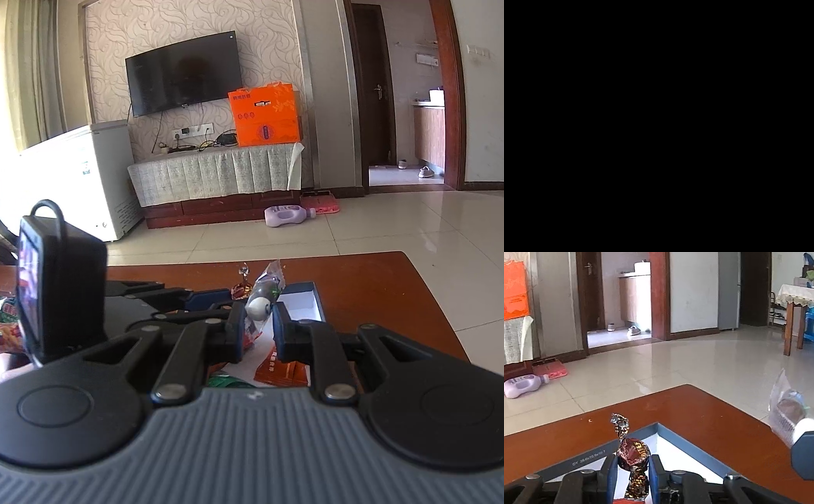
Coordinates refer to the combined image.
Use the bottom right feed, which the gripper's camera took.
Please identify which of the point at 520,399 and the shallow blue-rimmed box at 687,448 is nearest the camera.
shallow blue-rimmed box at 687,448
In this image, which is closer: the point at 508,271 or the brown foil-wrapped candy at 632,453?
brown foil-wrapped candy at 632,453
How far from the brown foil-wrapped candy at 632,453 is the shallow blue-rimmed box at 687,448? (in feet) Digits only.
0.3
Along the viewing direction, how far away is the point at 785,359? (in feet) Digits only.
7.5
Next: the point at 575,321 or the point at 593,400, which is closer to the camera?
point at 593,400
